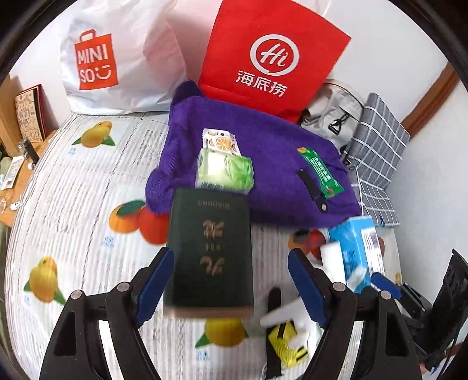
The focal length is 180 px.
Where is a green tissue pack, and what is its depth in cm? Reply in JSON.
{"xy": [220, 170], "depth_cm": 22.6}
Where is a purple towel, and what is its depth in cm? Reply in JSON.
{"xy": [280, 199], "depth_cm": 27.2}
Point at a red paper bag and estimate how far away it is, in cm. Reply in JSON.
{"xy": [272, 53], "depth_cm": 21.9}
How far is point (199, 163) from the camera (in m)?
0.228
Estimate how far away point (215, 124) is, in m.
0.294
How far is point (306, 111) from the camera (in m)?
0.352
